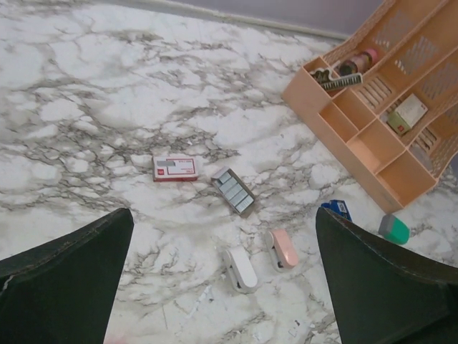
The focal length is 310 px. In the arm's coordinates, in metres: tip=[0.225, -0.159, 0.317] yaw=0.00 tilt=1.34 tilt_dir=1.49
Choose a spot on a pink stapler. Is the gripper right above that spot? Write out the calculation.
Pink stapler: at (283, 254)
Spot straight below the gripper: (153, 288)
Error right in the image ≈ 0.176 m
Error up in the image ≈ 0.049 m
Image right, in the arm's axes = (cos(yaw), sin(yaw)) = (cos(0.00), sin(0.00)) = (1.000, 0.000)
Image up, in the arm's axes = (-sin(yaw), cos(yaw)) = (0.000, 1.000)
Move = error right × image right + error up × image up = 0.176 × (1.000, 0.000) + 0.049 × (0.000, 1.000) = (0.176, 0.049) m
Target = tip + move = (0.225, -0.159) + (0.176, 0.049) = (0.401, -0.110) m
Length of the move = √(0.176² + 0.049²) = 0.183 m
Lined up (within 0.02 m)? 0.183 ≥ 0.02, so no
